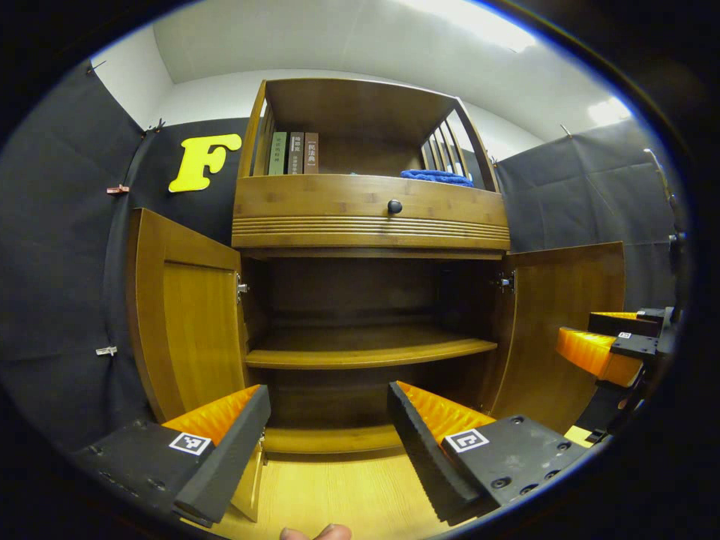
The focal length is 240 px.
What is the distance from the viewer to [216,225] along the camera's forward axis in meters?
0.74

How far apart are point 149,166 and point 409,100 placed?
1.05 m

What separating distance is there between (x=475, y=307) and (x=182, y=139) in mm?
1316

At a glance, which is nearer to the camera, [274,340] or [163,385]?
[163,385]

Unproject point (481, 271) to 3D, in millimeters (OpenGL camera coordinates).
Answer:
(302, -2, -543)

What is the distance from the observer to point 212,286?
252 millimetres

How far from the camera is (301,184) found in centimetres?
39.7

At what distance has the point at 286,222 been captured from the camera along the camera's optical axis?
1.262 ft

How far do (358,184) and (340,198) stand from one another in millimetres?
48

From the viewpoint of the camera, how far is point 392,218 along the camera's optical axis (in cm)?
41.8

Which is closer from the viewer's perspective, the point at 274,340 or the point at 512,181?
the point at 274,340

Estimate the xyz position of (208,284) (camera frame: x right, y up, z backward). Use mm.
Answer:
(-176, -19, -241)

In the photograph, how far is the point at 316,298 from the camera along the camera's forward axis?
74.1cm

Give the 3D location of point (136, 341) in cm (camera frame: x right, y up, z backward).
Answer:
(-13.7, -5.2, -9.4)

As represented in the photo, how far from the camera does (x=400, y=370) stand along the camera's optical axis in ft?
2.69

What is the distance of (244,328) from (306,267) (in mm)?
371

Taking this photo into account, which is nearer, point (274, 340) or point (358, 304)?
point (274, 340)

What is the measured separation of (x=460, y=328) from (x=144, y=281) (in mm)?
692

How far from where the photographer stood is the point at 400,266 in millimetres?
802

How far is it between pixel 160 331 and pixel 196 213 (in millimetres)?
808

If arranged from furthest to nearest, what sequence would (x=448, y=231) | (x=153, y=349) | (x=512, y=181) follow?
(x=512, y=181)
(x=448, y=231)
(x=153, y=349)

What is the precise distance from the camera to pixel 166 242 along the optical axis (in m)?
0.14

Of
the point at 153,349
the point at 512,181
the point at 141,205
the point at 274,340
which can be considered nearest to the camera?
the point at 153,349
